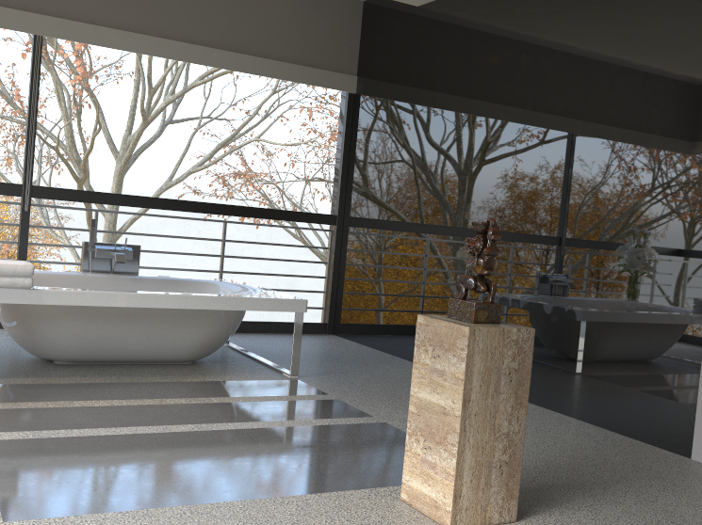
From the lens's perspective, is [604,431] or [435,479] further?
[604,431]

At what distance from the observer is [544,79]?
521cm

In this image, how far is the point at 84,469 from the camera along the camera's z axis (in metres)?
3.19

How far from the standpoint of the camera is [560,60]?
5089mm

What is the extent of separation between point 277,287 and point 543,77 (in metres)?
4.68

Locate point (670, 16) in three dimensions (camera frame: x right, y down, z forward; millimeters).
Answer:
(1688, -1302, 4336)

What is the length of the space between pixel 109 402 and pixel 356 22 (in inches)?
174

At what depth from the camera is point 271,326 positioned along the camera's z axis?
288 inches

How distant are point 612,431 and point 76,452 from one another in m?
2.78

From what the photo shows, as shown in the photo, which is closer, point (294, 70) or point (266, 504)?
point (266, 504)

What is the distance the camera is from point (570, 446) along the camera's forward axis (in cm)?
412

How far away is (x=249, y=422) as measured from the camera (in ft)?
13.4

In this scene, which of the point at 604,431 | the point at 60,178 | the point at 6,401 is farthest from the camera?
the point at 60,178

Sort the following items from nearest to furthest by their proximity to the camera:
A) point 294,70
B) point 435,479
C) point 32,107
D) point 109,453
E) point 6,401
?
point 435,479 < point 109,453 < point 6,401 < point 32,107 < point 294,70

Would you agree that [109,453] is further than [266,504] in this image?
Yes

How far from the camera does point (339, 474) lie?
11.0ft

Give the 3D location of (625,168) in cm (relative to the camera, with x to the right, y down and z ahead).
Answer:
(152, -52, 456)

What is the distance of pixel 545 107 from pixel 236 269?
4541mm

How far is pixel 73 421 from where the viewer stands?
12.7ft

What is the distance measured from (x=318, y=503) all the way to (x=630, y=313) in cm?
228

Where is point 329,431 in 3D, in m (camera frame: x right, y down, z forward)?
(-0.10, 0.82, 4.04)

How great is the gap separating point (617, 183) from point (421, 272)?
205cm

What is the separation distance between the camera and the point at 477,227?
2.97m
